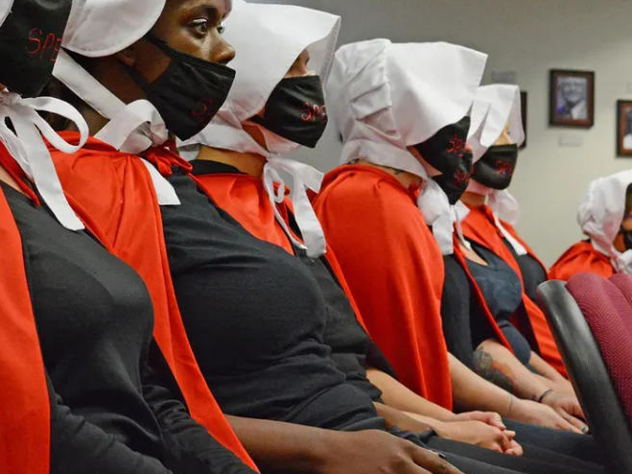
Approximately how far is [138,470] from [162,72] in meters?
0.92

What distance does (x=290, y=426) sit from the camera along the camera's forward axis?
7.36ft

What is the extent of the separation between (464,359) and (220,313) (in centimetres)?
137

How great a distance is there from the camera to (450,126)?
141 inches

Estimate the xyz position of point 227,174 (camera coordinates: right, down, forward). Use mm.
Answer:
(-179, -127, 2646)

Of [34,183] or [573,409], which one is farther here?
[573,409]

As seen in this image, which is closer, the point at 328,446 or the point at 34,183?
the point at 34,183

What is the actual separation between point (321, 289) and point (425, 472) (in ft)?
1.93

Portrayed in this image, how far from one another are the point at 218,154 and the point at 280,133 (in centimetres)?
14

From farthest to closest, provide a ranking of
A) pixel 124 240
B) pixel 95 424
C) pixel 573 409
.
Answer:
pixel 573 409
pixel 124 240
pixel 95 424

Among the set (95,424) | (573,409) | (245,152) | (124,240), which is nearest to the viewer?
(95,424)

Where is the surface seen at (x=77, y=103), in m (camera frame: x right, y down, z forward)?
(-0.43, -0.24, 2.37)

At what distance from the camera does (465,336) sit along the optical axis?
11.6ft

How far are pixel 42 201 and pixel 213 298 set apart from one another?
507mm

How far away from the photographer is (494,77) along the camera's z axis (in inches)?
379

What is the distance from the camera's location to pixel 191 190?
2398mm

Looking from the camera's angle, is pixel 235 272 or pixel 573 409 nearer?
pixel 235 272

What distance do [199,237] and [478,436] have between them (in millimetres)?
822

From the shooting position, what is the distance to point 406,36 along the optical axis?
30.6 ft

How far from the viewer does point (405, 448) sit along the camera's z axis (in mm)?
2201

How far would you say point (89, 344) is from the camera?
66.8 inches

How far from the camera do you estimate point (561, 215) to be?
987 cm

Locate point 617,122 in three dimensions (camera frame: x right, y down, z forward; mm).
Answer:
(2319, -882, 9942)
